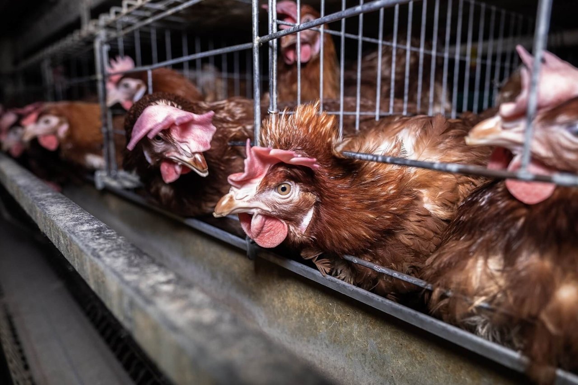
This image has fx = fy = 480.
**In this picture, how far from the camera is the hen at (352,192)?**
It's 36.3 centimeters away.

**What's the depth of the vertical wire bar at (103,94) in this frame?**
69.2 centimeters or so.

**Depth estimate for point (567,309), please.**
26.1 centimeters or so.

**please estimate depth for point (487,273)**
Approximately 29.6 centimeters.

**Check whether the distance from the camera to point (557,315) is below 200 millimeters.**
Nope.

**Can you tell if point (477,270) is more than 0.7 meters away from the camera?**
Nope.

